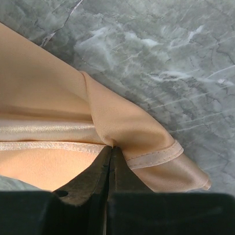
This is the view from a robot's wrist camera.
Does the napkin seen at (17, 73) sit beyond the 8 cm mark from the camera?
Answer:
yes
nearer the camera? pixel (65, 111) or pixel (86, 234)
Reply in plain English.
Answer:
Between pixel (65, 111) and pixel (86, 234), the one closer to the camera is pixel (86, 234).
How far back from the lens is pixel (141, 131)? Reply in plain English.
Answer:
The depth of pixel (141, 131) is 13 cm.
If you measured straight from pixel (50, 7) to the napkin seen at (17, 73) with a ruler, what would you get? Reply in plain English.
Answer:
Pixel (50, 7) and the napkin seen at (17, 73) sit about 4 cm from each other.
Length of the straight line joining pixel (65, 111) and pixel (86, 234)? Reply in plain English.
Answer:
The straight-line distance between pixel (65, 111) and pixel (86, 234) is 10 cm.
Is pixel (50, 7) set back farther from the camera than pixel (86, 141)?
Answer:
no
